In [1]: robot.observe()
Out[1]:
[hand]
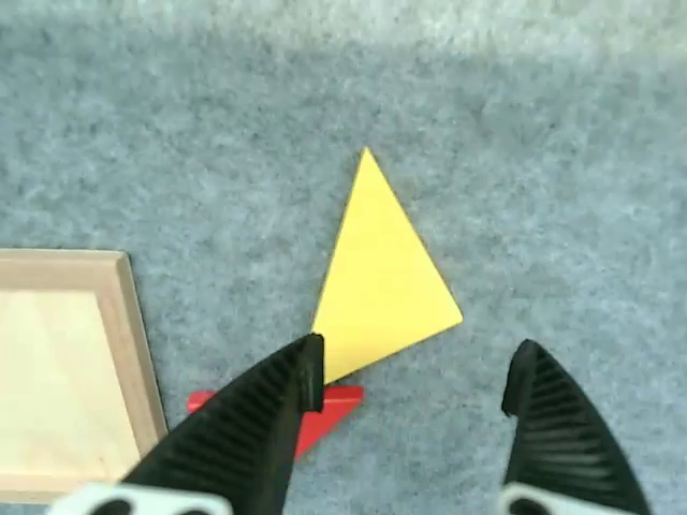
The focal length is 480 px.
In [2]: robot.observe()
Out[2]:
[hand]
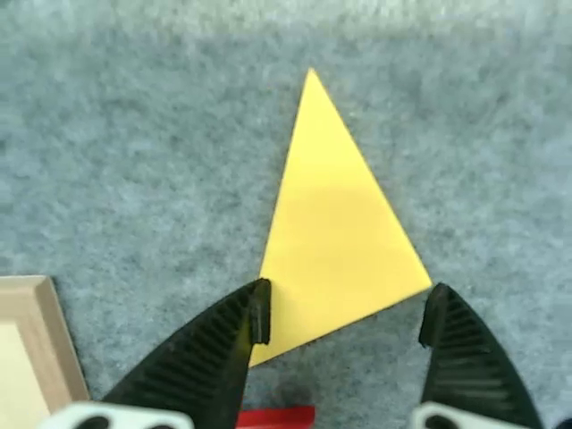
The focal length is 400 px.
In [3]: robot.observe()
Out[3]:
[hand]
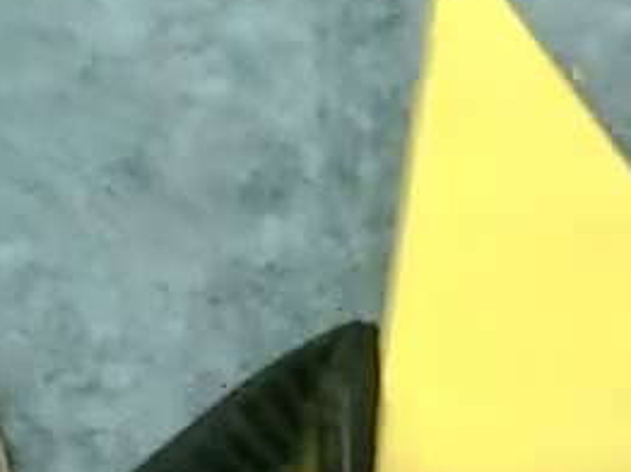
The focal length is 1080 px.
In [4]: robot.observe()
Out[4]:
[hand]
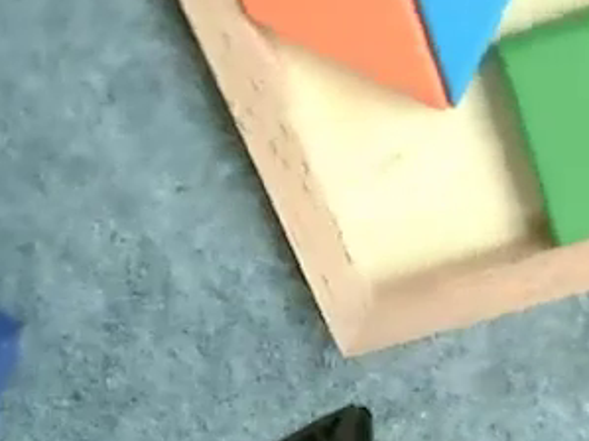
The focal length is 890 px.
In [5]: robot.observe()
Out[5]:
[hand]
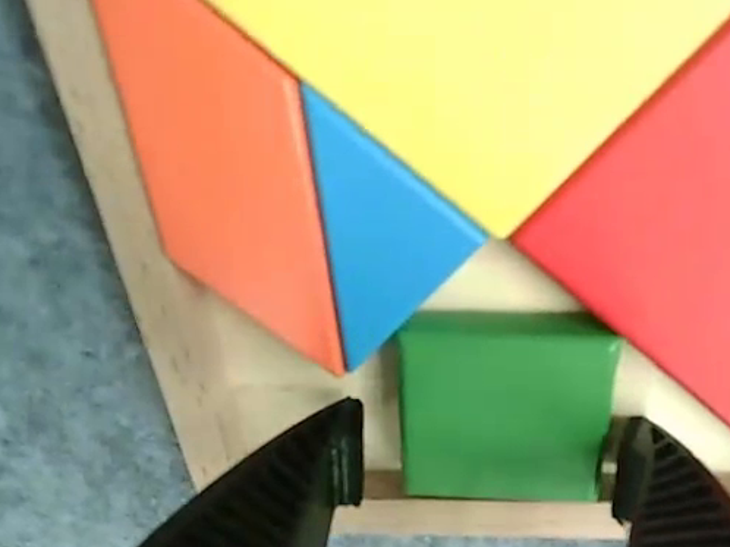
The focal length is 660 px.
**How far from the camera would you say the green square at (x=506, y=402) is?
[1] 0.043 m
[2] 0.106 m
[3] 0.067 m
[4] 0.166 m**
2

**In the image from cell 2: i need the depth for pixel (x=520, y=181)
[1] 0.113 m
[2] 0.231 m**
1

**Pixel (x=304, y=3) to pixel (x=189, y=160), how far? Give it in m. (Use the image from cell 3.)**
0.025 m.

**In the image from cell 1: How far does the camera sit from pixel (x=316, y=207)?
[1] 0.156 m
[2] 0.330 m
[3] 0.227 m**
1

